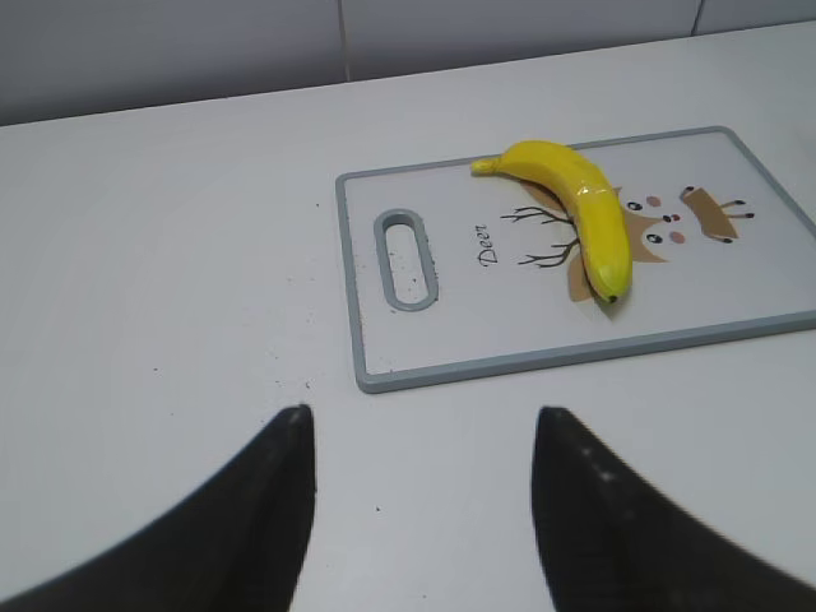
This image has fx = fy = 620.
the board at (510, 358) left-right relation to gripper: right
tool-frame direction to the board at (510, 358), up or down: down
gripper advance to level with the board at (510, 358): 10.8 in
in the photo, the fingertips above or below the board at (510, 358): below
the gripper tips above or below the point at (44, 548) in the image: above
